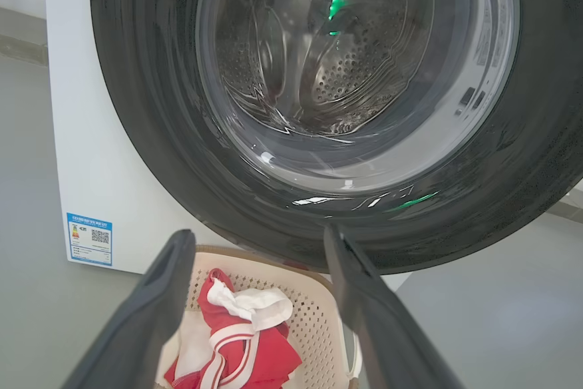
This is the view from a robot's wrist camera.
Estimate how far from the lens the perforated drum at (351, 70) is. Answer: 38.2 centimeters
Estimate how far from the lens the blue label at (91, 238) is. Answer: 49.7 centimeters
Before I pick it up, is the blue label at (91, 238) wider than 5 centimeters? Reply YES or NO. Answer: YES
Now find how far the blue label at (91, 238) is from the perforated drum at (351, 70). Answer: 44.8 centimeters
